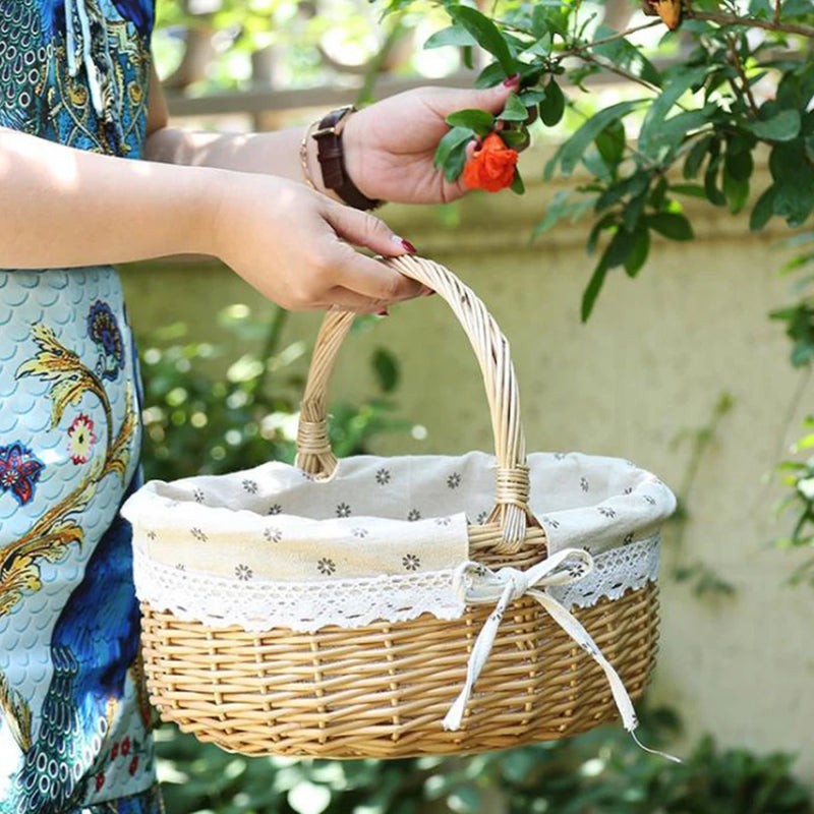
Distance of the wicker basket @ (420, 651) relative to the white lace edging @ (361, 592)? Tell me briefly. Close to 0.2 feet.
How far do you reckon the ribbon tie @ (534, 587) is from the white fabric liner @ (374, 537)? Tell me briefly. Straight line: 0.3 feet.
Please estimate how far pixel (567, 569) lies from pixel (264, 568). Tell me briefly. ~0.6 feet
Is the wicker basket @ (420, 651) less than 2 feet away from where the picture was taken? no
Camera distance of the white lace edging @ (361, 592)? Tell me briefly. It's roughly 4.4 feet from the lens.
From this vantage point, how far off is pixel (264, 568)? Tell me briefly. Depth: 4.5 feet.
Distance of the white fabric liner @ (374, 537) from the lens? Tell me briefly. Roughly 4.4 feet from the viewpoint.
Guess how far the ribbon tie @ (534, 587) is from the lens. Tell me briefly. That's 4.4 feet.
